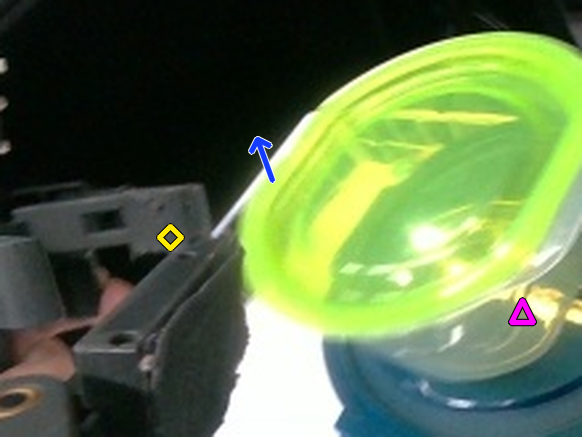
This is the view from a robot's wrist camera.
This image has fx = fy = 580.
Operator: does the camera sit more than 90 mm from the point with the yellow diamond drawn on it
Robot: Yes.
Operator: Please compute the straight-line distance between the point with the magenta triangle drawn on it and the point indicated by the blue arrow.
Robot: They're about 1178 mm apart.
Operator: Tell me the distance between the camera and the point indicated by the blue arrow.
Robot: About 1312 mm from the camera.
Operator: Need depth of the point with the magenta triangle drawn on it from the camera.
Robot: Somewhere near 160 mm.
